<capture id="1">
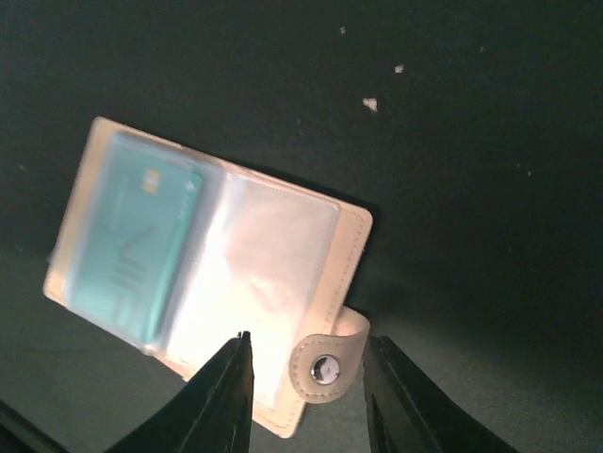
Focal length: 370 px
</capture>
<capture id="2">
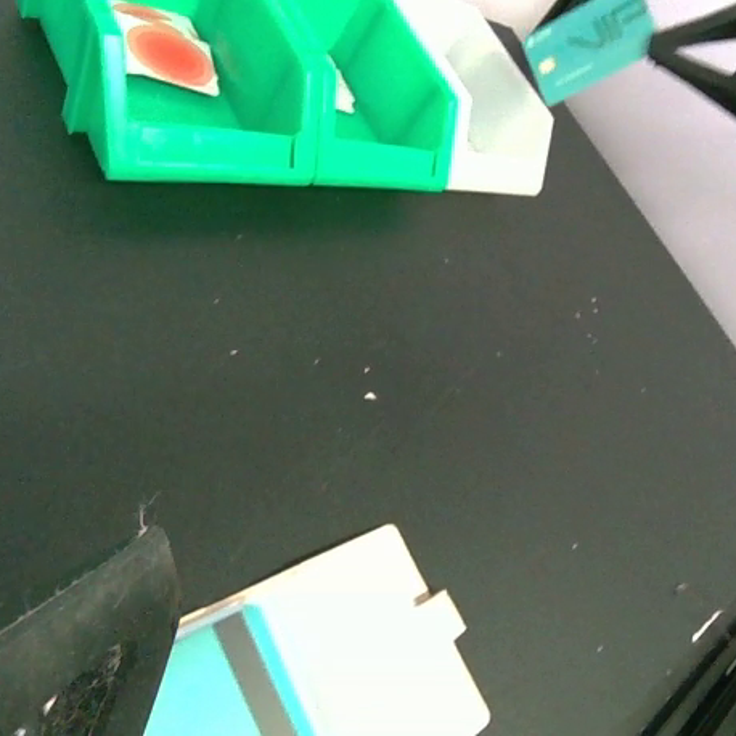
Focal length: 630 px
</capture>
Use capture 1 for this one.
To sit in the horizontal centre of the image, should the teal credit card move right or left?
Right
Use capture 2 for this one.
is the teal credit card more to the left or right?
Right
